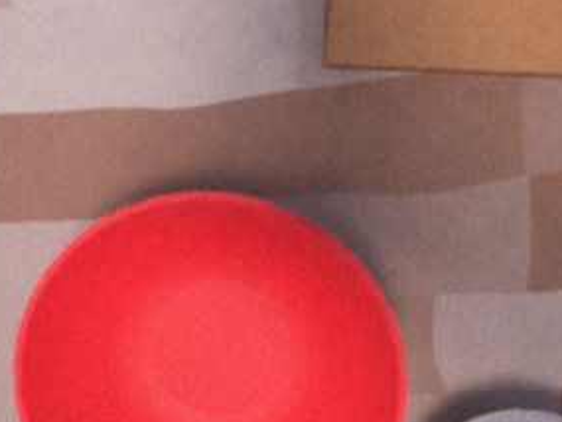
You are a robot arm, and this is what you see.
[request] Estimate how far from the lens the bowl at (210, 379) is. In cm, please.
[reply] 33 cm
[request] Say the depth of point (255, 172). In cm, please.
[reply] 31 cm
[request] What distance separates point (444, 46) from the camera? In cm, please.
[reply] 27 cm
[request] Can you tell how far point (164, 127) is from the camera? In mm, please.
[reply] 311 mm
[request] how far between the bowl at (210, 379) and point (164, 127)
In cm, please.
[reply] 12 cm
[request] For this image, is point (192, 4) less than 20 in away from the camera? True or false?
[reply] true
